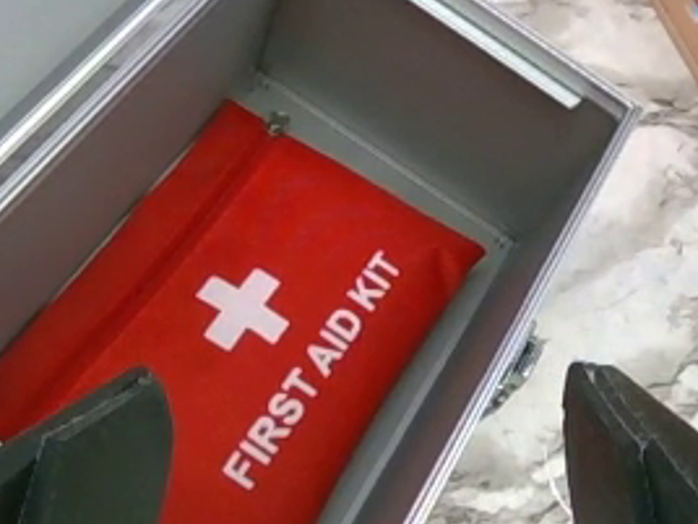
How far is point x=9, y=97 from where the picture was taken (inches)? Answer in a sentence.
In camera coordinates, point x=9, y=97 has a depth of 13.8 in.
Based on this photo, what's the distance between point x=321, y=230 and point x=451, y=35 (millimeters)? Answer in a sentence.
Taking depth into account, point x=321, y=230 and point x=451, y=35 are 96 mm apart.
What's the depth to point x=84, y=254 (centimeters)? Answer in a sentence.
The distance between the lens and point x=84, y=254 is 41.1 cm.
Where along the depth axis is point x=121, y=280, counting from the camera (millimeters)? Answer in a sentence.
Along the camera's viewing axis, point x=121, y=280 is 408 mm out.
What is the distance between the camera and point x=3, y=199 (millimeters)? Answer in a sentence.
Looking through the camera, point x=3, y=199 is about 305 mm away.
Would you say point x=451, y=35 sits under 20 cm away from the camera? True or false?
False
